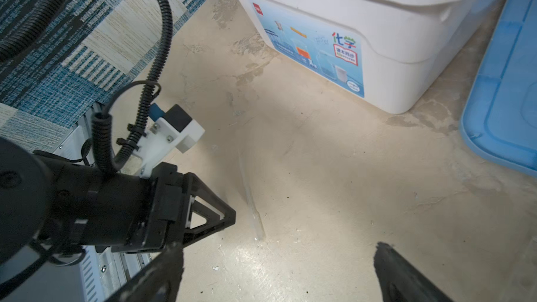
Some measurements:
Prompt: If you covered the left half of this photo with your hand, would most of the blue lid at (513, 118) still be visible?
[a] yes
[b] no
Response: [a]

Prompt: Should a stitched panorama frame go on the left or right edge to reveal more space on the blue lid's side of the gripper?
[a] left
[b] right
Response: [b]

